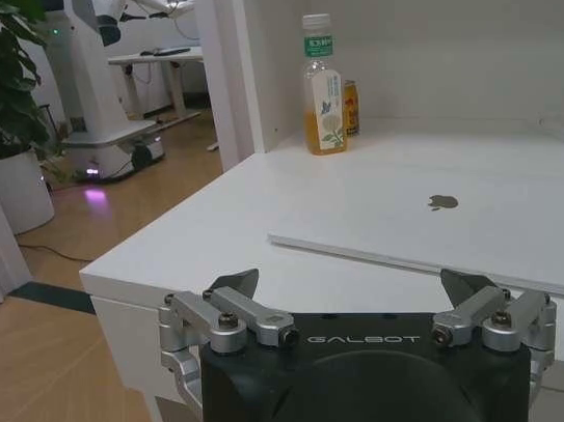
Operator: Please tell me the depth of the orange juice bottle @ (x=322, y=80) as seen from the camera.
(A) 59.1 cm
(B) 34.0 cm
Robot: (A) 59.1 cm
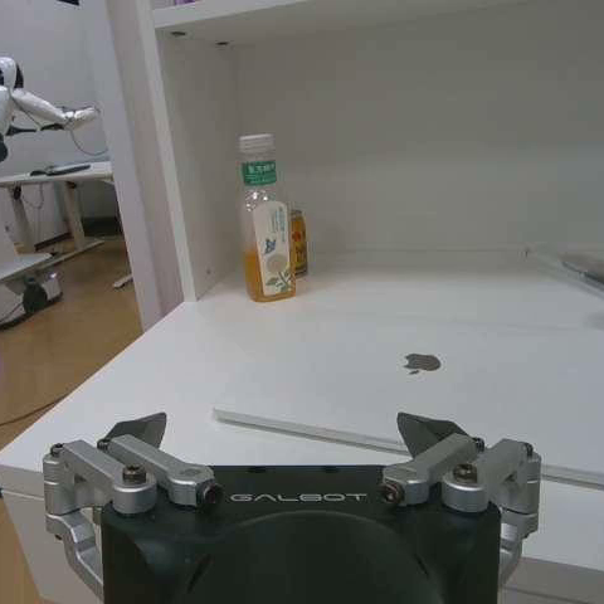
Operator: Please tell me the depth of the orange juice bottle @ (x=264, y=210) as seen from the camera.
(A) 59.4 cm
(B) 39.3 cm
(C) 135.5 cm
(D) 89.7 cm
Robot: (A) 59.4 cm
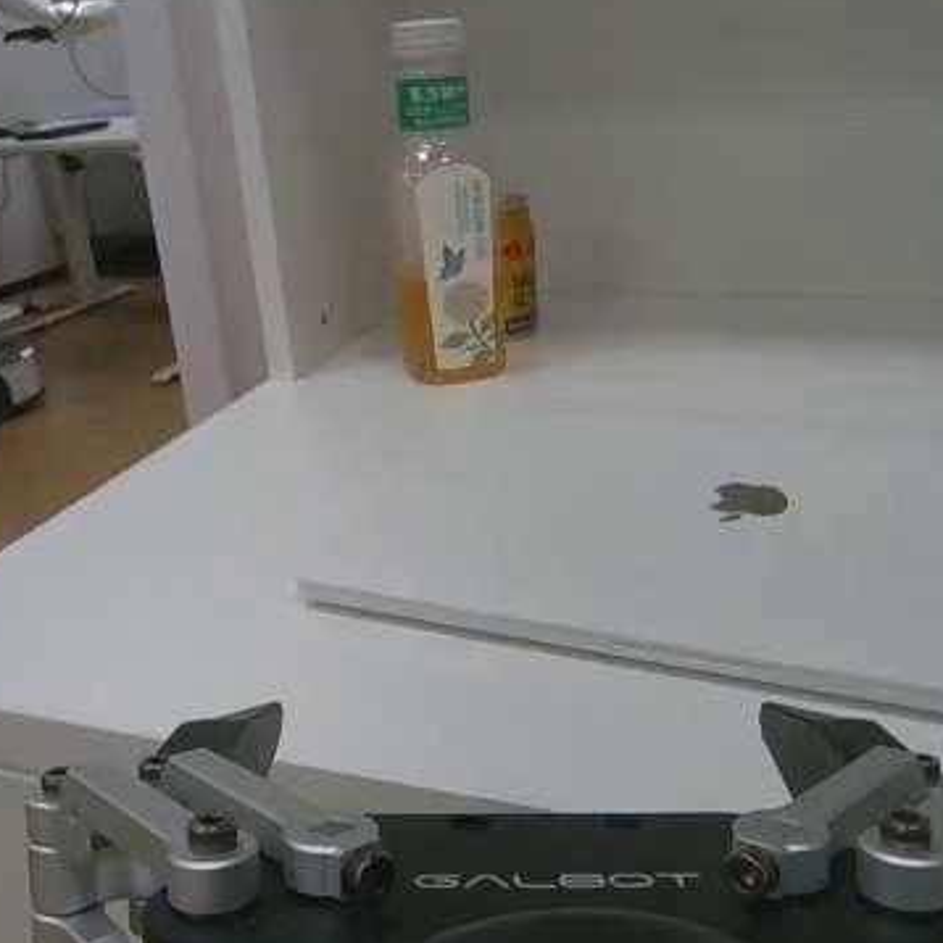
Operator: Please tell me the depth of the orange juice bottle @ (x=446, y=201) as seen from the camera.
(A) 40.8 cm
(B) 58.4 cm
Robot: (B) 58.4 cm
